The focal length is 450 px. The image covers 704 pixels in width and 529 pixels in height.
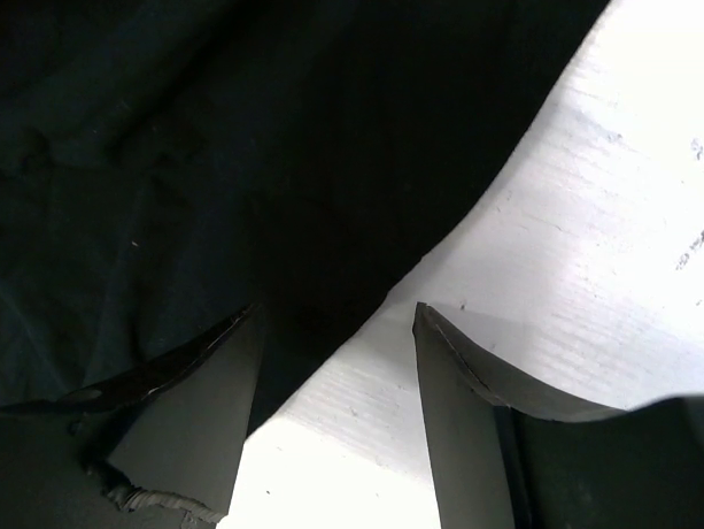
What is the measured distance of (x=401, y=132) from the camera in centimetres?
12.9

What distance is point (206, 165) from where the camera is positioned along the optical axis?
157mm

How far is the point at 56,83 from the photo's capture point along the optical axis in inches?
6.34

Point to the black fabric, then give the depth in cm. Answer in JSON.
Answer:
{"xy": [219, 133], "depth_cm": 15.1}

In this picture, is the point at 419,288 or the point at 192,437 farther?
the point at 419,288

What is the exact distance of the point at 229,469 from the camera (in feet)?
0.36

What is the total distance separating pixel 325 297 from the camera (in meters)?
0.15

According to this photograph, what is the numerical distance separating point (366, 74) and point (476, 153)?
3.8cm

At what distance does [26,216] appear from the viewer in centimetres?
19.0

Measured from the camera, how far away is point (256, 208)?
15.5 centimetres

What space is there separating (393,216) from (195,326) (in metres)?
0.09

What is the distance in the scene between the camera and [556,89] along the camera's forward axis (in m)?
0.12

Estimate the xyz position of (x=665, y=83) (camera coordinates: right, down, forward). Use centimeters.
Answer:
(7.8, -4.5, 11.0)

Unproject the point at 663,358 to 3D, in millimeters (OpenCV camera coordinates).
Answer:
(92, 28, 130)

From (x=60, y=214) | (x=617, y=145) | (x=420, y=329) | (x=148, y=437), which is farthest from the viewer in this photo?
(x=60, y=214)

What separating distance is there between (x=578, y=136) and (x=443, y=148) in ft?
0.12

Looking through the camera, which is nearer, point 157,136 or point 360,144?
point 360,144

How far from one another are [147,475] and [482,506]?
2.10 inches
